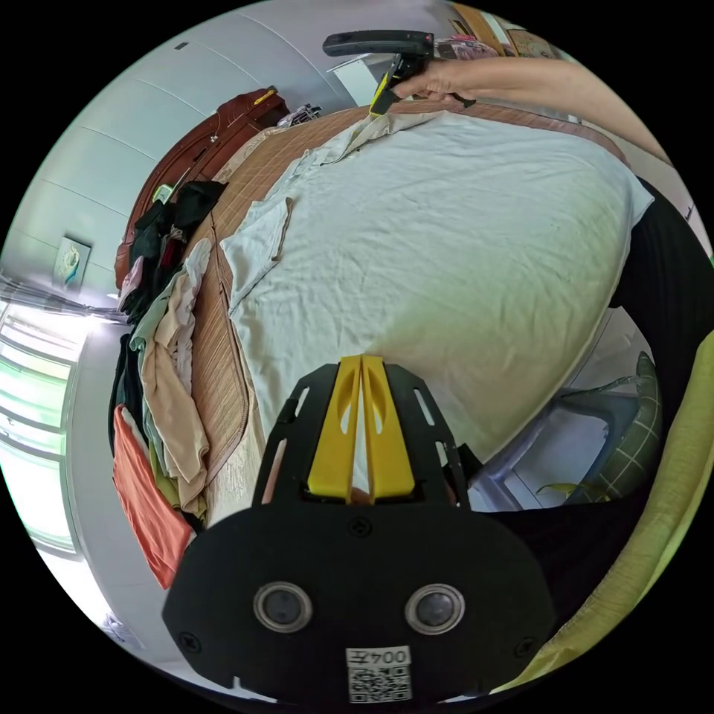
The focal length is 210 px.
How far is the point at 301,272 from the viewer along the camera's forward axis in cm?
32.7

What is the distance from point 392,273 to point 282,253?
263mm

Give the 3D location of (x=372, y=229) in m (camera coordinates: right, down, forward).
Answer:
(0.017, -0.200, 0.276)

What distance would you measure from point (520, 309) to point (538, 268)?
0.164 ft

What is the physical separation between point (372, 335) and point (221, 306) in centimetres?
46.3

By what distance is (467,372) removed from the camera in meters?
0.160

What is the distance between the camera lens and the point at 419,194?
248 millimetres

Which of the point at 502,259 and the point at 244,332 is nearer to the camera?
the point at 502,259

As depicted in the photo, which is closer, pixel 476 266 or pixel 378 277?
pixel 476 266

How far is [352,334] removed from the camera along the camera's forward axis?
0.241 meters

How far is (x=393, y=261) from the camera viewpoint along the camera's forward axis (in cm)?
24.0

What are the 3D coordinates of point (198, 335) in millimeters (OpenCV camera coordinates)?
(-497, -88, 524)

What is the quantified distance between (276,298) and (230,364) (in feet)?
0.548

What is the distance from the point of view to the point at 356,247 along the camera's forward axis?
0.281 m

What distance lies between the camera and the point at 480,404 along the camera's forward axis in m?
0.150

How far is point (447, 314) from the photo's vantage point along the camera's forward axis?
0.182 metres

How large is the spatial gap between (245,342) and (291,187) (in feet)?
1.557

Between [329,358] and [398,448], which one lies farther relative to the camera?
[329,358]

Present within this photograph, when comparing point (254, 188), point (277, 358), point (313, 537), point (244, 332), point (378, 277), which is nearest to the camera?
point (313, 537)

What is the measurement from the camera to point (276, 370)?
29.0 cm

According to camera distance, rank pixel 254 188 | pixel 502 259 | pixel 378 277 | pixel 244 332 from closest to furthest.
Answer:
1. pixel 502 259
2. pixel 378 277
3. pixel 244 332
4. pixel 254 188

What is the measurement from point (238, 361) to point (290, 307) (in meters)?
0.154

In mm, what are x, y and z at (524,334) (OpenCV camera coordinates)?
(135, -24, 141)
